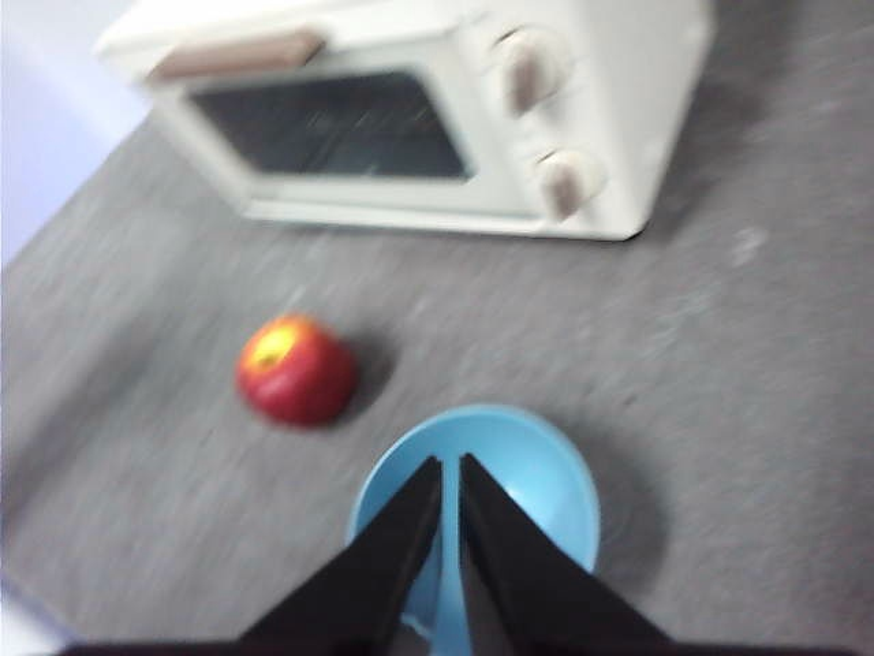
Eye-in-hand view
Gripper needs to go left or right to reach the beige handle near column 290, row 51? left
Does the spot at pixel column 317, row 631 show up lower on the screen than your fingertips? yes
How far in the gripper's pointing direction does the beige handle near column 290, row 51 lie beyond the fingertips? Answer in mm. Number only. 255
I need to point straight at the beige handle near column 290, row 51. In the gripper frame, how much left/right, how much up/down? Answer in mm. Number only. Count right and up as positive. -84, 89
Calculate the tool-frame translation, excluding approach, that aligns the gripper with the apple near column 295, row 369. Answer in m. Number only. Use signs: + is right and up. -0.09, -0.09
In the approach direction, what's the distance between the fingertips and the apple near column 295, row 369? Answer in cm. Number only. 24
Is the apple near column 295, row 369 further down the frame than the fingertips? no
